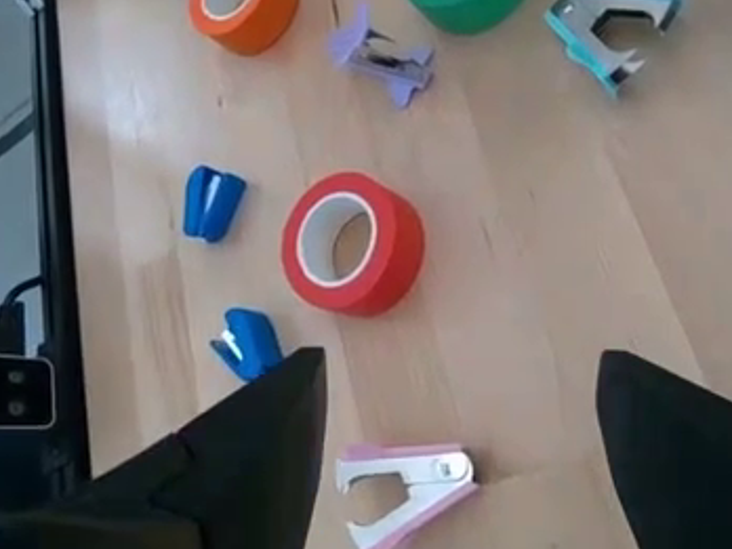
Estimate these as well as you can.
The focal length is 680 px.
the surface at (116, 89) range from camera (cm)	47.0
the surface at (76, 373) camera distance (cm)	43.1
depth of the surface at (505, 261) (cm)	28.2
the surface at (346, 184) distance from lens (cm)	30.8
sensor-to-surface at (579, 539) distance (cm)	24.4
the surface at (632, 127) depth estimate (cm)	26.2
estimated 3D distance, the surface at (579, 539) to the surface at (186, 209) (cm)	25.7
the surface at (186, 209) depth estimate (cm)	37.8
